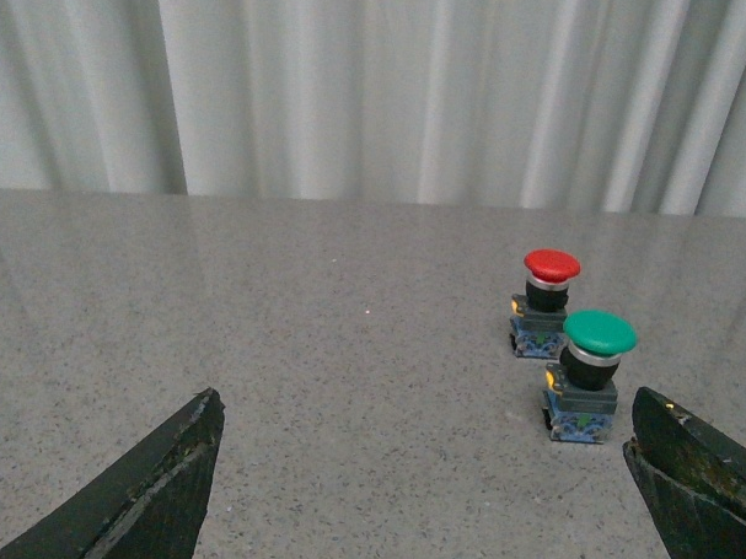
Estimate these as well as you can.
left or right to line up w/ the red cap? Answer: right
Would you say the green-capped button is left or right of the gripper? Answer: right
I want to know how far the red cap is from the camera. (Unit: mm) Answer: 338 mm
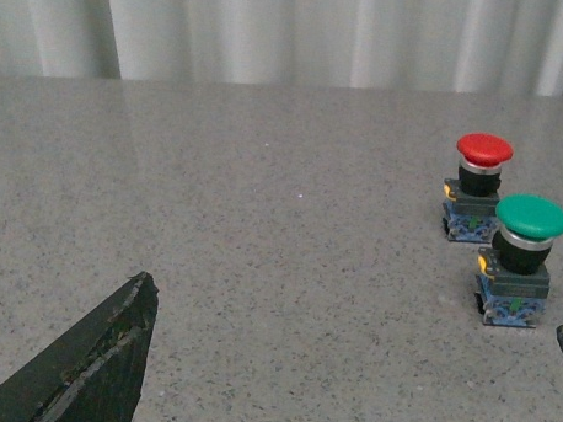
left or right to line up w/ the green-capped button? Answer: right
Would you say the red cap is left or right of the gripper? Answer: right
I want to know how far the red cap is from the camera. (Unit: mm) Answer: 339 mm
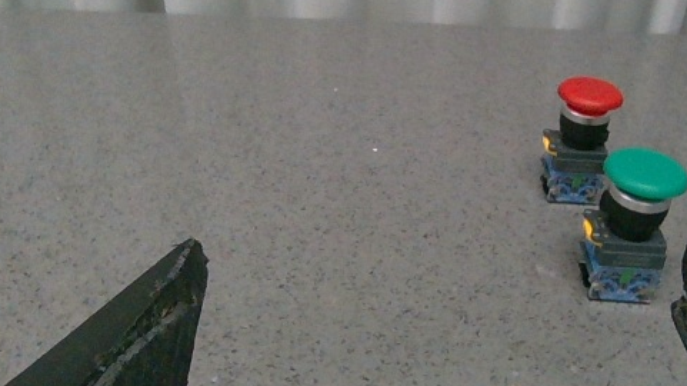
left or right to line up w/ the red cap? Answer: right
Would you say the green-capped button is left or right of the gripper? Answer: right
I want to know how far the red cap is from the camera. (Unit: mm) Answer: 338 mm
